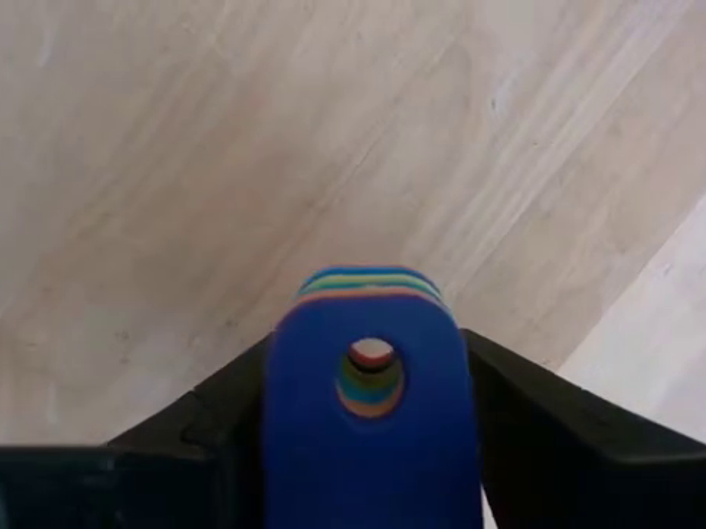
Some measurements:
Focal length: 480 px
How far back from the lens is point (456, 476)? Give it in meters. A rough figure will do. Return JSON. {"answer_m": 0.07}
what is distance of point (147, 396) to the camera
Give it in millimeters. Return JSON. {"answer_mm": 119}
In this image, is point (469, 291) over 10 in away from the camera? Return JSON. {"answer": false}
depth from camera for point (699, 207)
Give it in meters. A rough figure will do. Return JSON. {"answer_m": 0.15}
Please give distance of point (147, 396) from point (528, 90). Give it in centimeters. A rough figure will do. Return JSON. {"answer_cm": 13}
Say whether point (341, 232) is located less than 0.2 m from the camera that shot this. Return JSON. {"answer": true}
